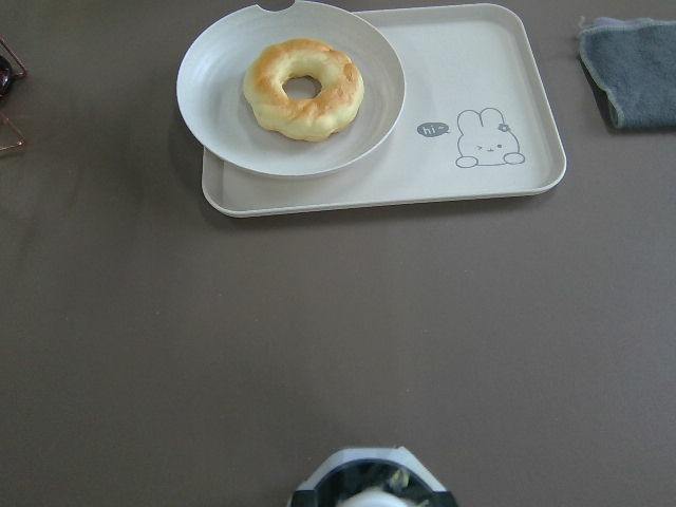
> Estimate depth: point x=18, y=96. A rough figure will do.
474 millimetres
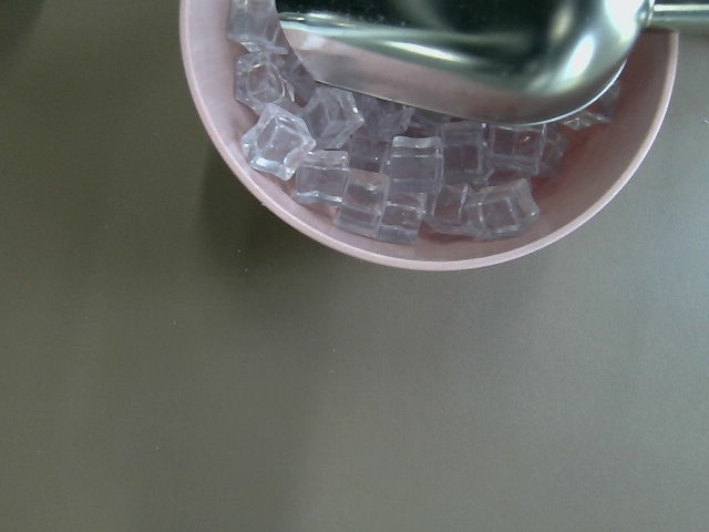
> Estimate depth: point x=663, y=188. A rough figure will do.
303 millimetres
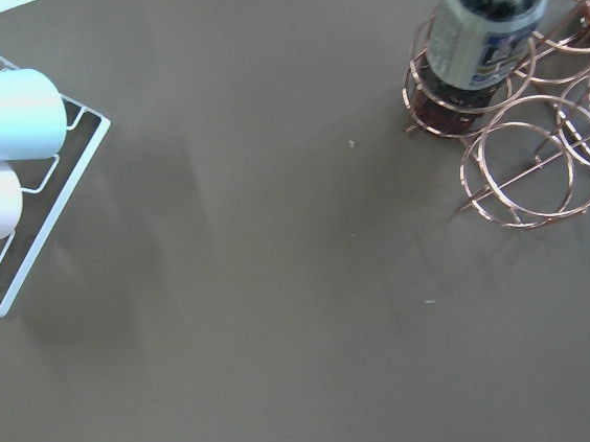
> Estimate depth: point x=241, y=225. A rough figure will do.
464 millimetres
